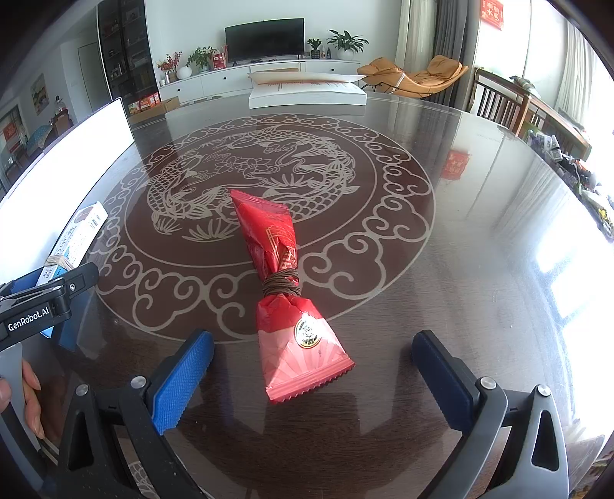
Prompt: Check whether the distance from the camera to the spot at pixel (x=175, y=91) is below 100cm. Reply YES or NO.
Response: NO

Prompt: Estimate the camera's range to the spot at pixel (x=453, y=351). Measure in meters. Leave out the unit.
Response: 0.112

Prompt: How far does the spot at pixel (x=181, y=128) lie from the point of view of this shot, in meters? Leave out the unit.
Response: 0.320

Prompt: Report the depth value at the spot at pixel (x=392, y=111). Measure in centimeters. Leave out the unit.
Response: 34.6

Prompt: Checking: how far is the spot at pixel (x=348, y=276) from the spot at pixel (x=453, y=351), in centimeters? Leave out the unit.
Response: 8.0

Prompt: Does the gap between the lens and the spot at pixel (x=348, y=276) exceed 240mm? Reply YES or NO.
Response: NO

